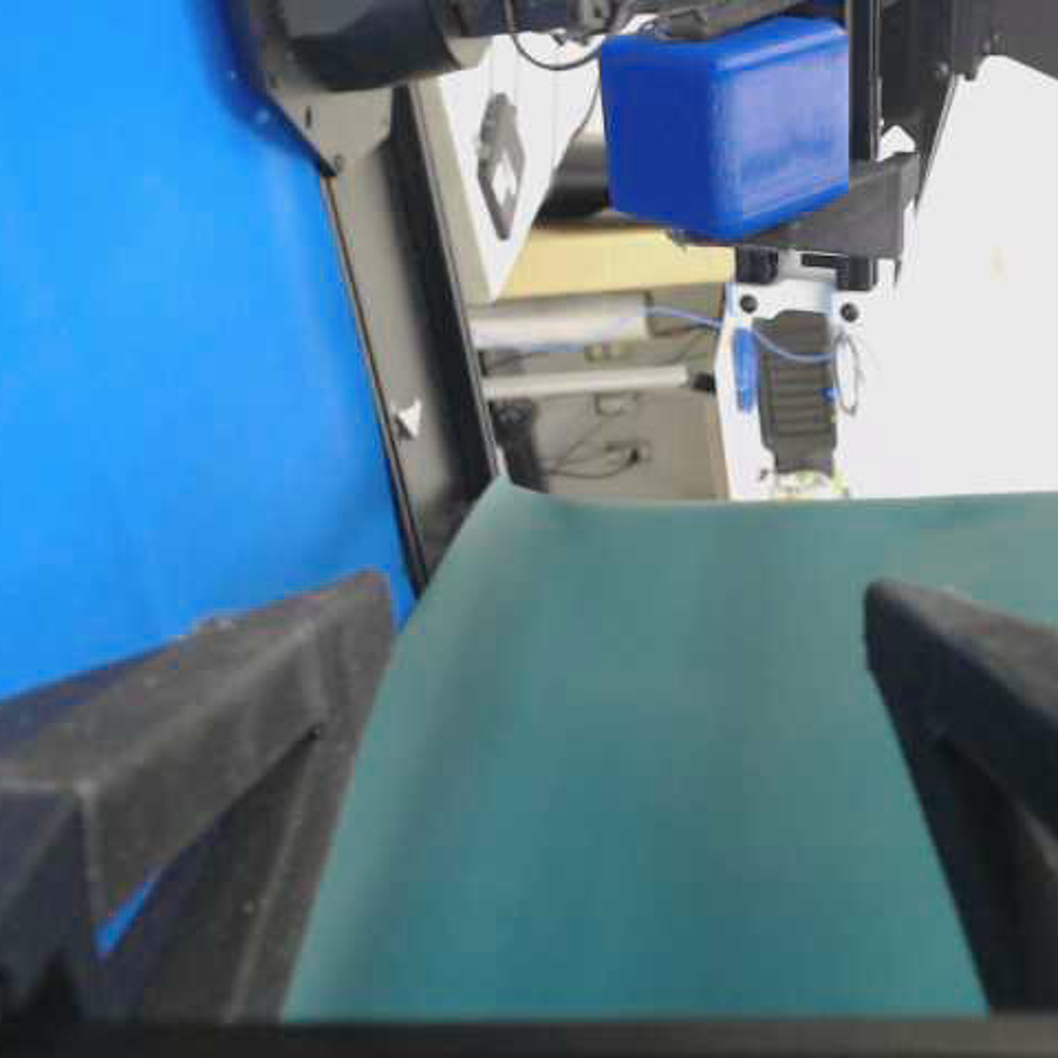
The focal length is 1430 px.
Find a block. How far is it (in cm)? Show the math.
Pixel: (728, 120)
Edge pixels: (607, 141), (846, 123)
Span in the image = sqrt((846 - 607)**2 + (141 - 123)**2) = 240 px
Real span ~ 5.3 cm
Depth = focal length * real span / span in the image = 1430 * 5.3 / 240 = 31.6 cm
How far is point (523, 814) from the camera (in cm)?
72.0
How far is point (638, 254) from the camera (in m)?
3.02
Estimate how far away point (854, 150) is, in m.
0.38
